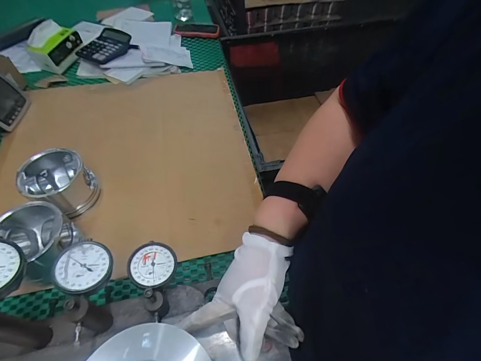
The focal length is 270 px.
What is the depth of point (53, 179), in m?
0.480
